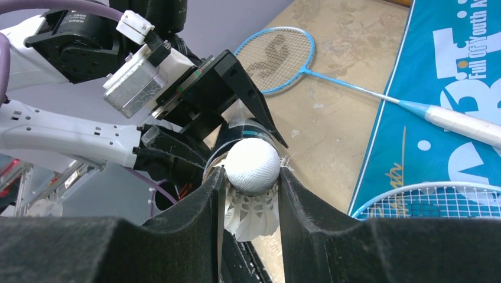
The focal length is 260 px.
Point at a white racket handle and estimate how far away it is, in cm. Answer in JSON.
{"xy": [477, 129], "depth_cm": 32.1}
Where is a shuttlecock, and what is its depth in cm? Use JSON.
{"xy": [253, 159], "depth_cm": 13.2}
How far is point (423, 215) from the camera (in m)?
0.32
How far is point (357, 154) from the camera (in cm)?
41.4
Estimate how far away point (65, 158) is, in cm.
88.7
